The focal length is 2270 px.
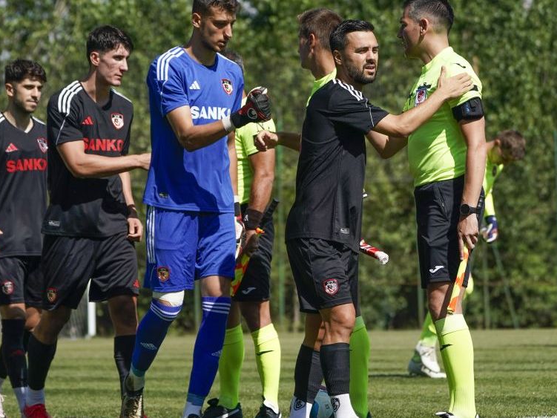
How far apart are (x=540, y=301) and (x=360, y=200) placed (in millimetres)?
33078

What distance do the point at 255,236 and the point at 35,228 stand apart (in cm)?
296

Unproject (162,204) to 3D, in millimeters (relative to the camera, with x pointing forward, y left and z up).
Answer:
(12901, 663, 25)

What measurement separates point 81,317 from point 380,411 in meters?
32.2

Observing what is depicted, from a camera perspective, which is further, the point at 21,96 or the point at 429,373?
the point at 429,373

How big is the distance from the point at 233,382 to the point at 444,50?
2739 millimetres

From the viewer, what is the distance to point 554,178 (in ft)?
147

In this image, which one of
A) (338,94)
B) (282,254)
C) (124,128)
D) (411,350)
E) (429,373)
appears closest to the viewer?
(338,94)

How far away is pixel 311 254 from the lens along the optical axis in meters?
12.1

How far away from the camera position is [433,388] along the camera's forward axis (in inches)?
730

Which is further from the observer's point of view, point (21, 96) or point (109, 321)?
point (109, 321)

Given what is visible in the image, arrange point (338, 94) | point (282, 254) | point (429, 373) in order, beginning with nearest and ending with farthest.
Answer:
1. point (338, 94)
2. point (429, 373)
3. point (282, 254)

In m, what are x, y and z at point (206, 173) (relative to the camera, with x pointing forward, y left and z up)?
(13.00, 0.41, 0.20)

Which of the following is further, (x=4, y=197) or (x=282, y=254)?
(x=282, y=254)

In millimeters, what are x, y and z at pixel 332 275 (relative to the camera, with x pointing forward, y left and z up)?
(12019, -287, -350)

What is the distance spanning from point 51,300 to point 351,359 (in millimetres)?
2277

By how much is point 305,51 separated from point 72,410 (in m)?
3.80

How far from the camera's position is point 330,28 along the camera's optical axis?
13957 mm

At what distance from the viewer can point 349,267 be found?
1263 centimetres

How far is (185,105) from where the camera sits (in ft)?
41.4

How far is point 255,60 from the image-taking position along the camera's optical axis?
48.3 meters

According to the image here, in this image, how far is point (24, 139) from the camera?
16.6 metres

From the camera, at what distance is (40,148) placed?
16.7 m
